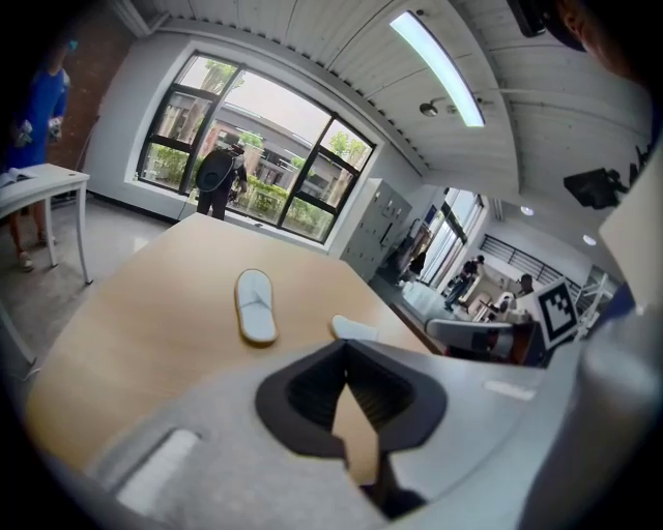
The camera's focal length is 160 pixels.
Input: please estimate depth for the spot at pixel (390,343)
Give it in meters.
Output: 0.474 m
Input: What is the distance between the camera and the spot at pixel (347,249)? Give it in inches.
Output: 93.4 in
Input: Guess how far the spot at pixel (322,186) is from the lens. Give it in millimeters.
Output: 2458 mm
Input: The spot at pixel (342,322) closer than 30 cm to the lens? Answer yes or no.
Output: no
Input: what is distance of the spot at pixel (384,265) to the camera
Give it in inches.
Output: 132.5 in
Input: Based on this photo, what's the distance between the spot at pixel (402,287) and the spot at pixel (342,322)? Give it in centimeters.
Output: 358.6 cm
